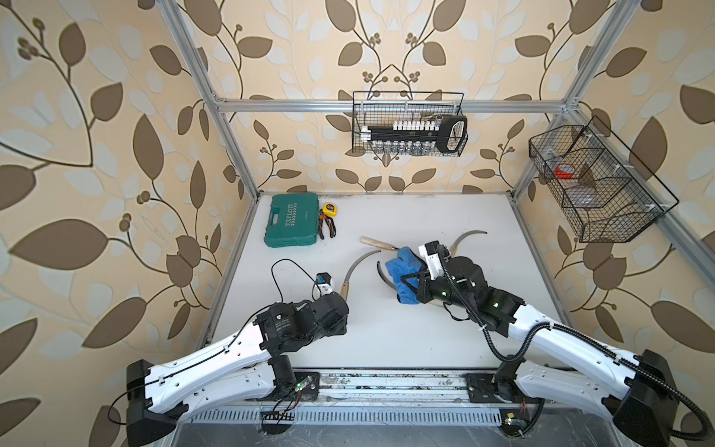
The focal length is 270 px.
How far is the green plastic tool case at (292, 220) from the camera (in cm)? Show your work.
Edges: (267, 220), (318, 220)
Actual size ≈ 21.2 cm
Apparent size = 318 - 267 = 51 px
Distance = focal length × actual size / apparent size = 270 × 21.2 / 51 = 112.2 cm
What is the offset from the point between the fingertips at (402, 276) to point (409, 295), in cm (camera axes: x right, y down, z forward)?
1.7, 4.5, -2.7
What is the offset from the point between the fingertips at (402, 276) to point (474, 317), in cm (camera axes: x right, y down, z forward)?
12.1, 4.3, -20.0
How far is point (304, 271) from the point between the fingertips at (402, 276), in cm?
26.5
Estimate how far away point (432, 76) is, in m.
0.867
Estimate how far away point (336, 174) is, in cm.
119.0
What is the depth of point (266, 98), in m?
0.934
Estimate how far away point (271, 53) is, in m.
0.829
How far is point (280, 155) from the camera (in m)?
1.117
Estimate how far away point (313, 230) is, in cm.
105.6
